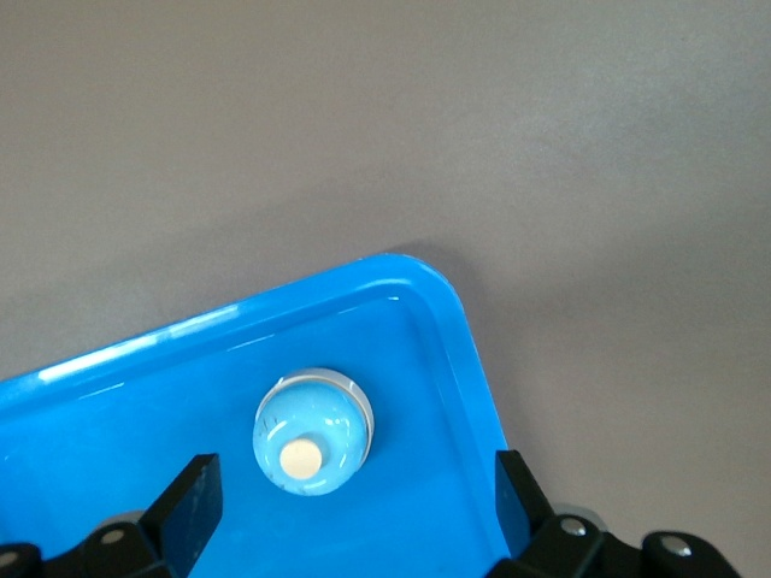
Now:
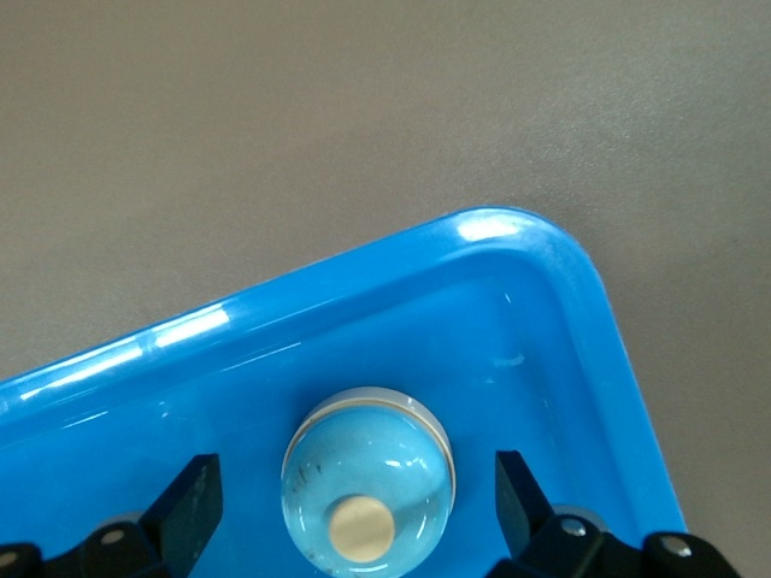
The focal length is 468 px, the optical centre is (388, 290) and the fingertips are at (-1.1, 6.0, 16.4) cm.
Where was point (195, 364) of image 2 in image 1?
[197, 349]
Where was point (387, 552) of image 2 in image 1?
[317, 474]
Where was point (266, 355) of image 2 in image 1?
[250, 343]
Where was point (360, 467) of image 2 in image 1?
[304, 422]
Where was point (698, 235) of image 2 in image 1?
[546, 269]
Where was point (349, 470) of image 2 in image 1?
[297, 423]
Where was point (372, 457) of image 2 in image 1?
[312, 416]
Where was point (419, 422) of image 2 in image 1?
[347, 393]
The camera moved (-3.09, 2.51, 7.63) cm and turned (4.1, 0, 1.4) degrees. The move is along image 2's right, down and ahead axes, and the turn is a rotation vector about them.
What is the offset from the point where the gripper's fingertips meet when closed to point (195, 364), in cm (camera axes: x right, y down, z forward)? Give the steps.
Match in image 1: (197, 349)
Lens distortion: small
Corrected for the turn = (197, 349) rotated by (-4.1, 0, -1.4) degrees = (197, 388)
Disparity in y = 388 - 364 = 24 px
Pixels from centre = 388 - 290 = 98 px
Depth = (focal length · move down - pixels from centre · move ahead) / disparity = (468 · 2.51 - 98 · 7.63) / 24 = (1174.68 - 747.74) / 24 = 426.94 / 24 = 17.8 cm
Right of the camera = (x - centre x) · depth / focal length = (195 - 388) · 17.8 / 468 = -7.3 cm
Down from the camera = (y - centre y) · depth / focal length = (364 - 290) · 17.8 / 468 = 2.8 cm
Offset = (right, down, depth) - fingertips = (-7.3, 2.8, 17.8) - (-1.1, 6.0, 16.4) = (-6.2, -3.2, 1.4) cm
Between the fingers? no
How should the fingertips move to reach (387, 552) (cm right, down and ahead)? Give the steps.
Match in image 1: (317, 474)
Lens distortion: small
Corrected for the turn = (317, 474) rotated by (-4.1, 0, -1.4) degrees = (320, 516)
Disparity in x = 320 - 387 = -67 px
Pixels from centre = 320 - 388 = -68 px
Depth = (focal length · move right - pixels from centre · move ahead) / disparity = (468 · (-3.09) - (-68) · 7.63) / (-67) = (-1446.12 - (-518.84)) / (-67) = -927.28 / (-67) = 13.8 cm
Right of the camera = (x - centre x) · depth / focal length = (387 - 388) · 13.8 / 468 = 0.0 cm
Down from the camera = (y - centre y) · depth / focal length = (552 - 290) · 13.8 / 468 = 7.7 cm
Offset = (right, down, depth) - fingertips = (0.0, 7.7, 13.8) - (-1.1, 6.0, 16.4) = (1.1, 1.7, -2.6) cm
Between the fingers? maybe
